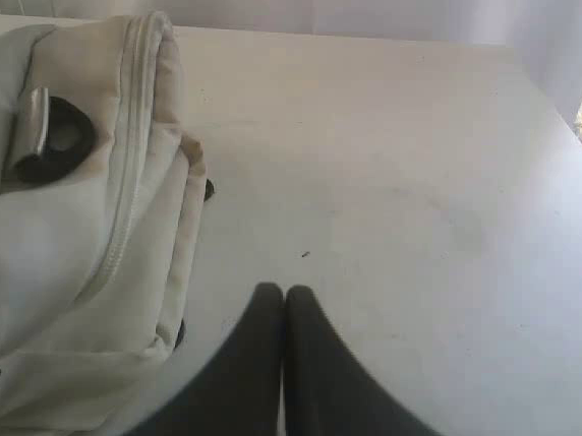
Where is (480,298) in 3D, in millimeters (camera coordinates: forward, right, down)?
(328, 121, 51)

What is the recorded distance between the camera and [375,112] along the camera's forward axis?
0.51 m

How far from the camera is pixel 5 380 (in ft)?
0.76

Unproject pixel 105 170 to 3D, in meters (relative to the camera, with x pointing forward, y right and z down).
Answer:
(0.241, -0.090, -0.023)

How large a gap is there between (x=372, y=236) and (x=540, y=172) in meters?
0.18

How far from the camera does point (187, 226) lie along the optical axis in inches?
13.97

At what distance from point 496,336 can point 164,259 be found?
0.20 meters

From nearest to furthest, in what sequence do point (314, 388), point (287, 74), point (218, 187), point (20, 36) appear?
point (314, 388)
point (20, 36)
point (218, 187)
point (287, 74)

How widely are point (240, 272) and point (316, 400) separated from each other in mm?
267

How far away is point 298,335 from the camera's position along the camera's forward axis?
93 mm

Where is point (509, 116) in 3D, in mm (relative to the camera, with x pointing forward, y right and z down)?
(513, 223, -104)

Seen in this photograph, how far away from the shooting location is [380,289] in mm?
331

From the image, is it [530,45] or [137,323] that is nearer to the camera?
[137,323]

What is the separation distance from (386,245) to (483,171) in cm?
13.8

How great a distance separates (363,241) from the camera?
36.4cm

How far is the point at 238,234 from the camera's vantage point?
366 millimetres

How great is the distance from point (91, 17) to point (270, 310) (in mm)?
764

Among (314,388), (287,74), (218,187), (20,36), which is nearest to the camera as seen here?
(314,388)

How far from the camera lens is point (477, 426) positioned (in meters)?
0.26

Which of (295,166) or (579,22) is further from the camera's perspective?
(579,22)

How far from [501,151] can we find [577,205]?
85 millimetres

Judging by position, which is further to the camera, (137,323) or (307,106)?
(307,106)

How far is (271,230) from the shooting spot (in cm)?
37.1
